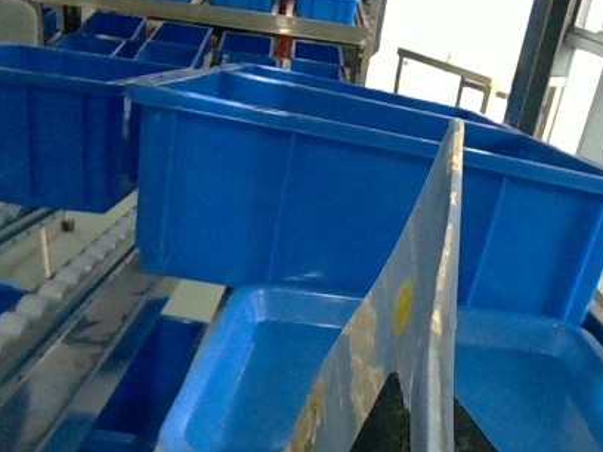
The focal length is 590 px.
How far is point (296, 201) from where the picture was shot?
19.33 inches

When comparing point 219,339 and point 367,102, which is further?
point 367,102

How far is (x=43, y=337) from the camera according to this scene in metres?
0.483

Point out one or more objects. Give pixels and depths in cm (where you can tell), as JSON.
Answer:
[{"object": "bag", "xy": [401, 330]}, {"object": "shallow blue tray", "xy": [572, 433], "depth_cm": 40.3}, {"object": "large bin", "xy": [324, 182], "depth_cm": 48.4}]

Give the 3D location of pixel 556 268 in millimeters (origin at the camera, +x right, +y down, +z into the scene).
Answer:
(227, 37, 506)

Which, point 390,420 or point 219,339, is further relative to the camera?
point 219,339

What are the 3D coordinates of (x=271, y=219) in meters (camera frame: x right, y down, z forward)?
(-0.024, -0.005, 0.498)

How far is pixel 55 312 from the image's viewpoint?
52.0cm

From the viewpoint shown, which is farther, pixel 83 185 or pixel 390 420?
pixel 83 185

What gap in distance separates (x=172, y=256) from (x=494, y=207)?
0.276 meters

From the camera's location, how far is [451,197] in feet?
0.337

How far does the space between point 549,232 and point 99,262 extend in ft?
1.449

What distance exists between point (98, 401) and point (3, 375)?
0.346ft

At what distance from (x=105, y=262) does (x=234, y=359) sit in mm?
260

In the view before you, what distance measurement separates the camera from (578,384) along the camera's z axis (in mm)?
458

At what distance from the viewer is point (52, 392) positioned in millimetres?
378

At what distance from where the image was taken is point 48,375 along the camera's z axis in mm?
398

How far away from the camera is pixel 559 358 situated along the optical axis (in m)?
0.495
